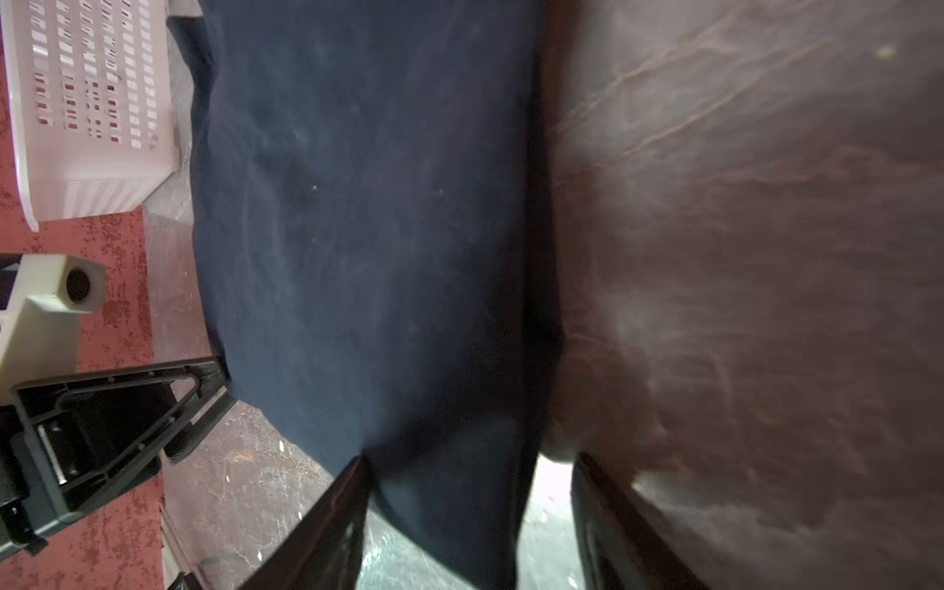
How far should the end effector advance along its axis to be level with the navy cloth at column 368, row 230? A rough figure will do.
Something like 34 mm.

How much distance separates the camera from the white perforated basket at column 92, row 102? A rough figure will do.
It's about 295 mm away.

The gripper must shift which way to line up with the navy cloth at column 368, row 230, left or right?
Hmm, left.

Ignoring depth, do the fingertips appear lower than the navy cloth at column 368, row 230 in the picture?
Yes.

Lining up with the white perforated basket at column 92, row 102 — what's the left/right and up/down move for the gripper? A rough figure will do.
Just 331 mm left and 94 mm up.

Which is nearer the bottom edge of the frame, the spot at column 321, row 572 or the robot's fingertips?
The spot at column 321, row 572 is closer to the bottom edge than the robot's fingertips.

